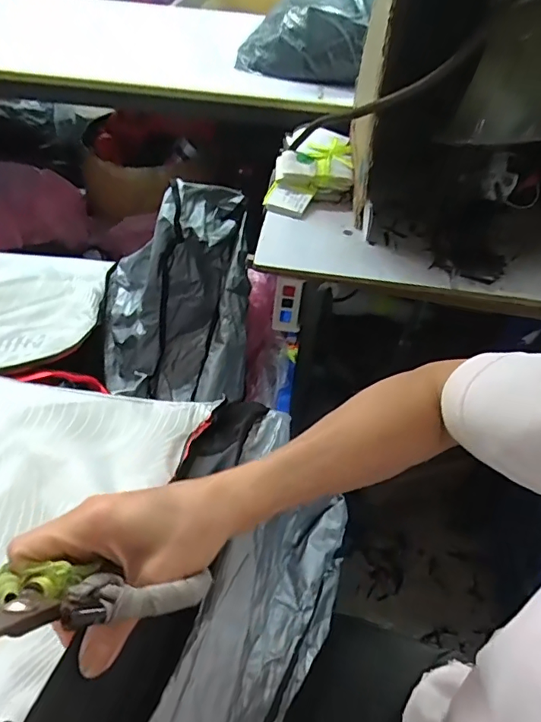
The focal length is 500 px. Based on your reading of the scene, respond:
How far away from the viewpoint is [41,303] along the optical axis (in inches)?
36.95

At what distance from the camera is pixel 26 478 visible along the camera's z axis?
0.437 metres

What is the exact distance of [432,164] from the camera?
0.852 meters

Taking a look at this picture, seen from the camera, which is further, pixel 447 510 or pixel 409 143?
pixel 447 510

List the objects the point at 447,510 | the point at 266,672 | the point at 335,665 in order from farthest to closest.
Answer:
1. the point at 447,510
2. the point at 335,665
3. the point at 266,672

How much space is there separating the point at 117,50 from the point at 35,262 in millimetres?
824

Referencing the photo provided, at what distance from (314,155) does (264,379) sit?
0.392m

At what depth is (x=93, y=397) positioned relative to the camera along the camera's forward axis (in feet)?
1.809

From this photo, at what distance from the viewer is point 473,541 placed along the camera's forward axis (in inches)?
44.84

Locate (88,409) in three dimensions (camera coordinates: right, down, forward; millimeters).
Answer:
(-193, 51, 526)

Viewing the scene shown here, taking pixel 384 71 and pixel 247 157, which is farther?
pixel 247 157

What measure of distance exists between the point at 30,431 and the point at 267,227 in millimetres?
442

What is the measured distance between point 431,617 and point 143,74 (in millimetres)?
1620

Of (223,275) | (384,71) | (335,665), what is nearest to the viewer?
(335,665)

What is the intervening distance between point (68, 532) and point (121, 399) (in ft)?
1.046

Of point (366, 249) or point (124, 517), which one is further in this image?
point (366, 249)

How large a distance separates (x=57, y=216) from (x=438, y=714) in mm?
1129

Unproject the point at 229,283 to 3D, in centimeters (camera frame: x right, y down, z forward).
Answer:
(-6.9, -13.1, 83.5)

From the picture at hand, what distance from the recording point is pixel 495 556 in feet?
3.721

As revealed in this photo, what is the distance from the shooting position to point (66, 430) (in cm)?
48.8

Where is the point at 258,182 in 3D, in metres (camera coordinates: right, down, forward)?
(-0.027, -0.411, 1.143)

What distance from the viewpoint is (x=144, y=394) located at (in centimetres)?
87.7

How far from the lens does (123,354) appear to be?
92.0 cm
